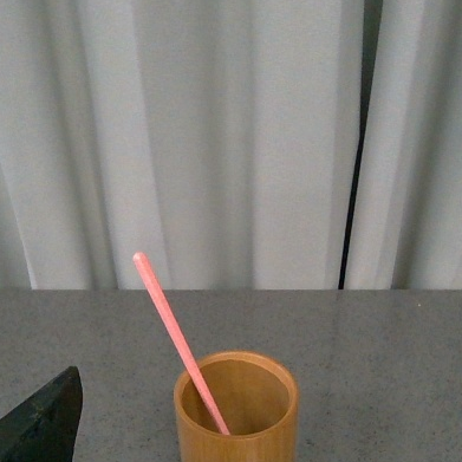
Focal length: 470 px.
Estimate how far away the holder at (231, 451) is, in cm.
30.9
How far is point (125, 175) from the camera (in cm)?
58.4
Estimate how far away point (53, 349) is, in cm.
56.0
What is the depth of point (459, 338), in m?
0.566
